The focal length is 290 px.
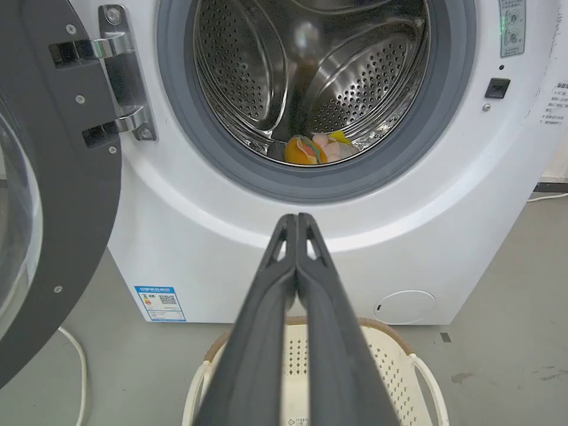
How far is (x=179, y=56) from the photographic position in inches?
12.12

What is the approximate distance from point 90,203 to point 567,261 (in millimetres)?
1076

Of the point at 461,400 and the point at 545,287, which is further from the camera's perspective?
the point at 545,287

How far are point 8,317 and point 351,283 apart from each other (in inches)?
16.52

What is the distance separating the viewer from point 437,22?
0.283 meters

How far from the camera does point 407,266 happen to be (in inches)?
18.16

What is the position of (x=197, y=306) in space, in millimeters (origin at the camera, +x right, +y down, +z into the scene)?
(-160, 174, 550)

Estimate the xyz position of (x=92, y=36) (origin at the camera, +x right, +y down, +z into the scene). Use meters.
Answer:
(-0.194, -0.178, 0.290)

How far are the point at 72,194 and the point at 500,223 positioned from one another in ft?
1.763

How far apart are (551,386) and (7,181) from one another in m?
0.847

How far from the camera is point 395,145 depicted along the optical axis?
384mm

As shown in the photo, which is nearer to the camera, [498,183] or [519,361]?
[498,183]

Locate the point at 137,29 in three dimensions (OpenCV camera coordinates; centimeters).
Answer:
(-15.2, -19.0, 29.6)

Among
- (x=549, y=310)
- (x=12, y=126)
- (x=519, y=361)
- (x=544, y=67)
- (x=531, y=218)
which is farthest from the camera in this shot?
(x=531, y=218)

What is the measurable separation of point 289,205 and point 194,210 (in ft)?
0.447

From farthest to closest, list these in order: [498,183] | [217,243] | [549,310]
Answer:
[549,310]
[217,243]
[498,183]

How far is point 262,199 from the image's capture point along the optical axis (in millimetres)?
420

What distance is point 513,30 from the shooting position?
269 millimetres

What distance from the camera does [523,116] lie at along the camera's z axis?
0.306m

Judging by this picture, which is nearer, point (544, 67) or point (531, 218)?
point (544, 67)

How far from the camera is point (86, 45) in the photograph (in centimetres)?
26.7

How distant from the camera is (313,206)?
16.57 inches

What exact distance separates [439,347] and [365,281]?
247 millimetres
